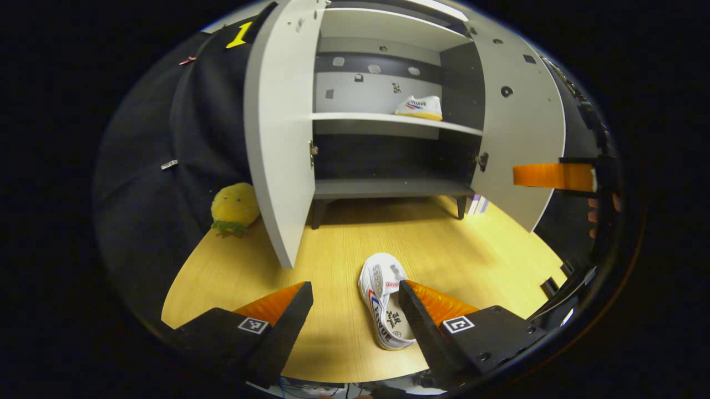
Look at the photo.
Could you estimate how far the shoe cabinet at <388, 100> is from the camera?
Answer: Roughly 55.3 cm
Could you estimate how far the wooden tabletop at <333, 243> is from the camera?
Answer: Roughly 42.4 cm
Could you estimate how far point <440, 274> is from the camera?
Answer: Roughly 33.9 cm
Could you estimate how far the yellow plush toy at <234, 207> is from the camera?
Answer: Roughly 40.7 cm
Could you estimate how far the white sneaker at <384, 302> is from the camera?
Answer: Roughly 22.3 cm
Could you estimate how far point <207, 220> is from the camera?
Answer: Roughly 70.5 cm
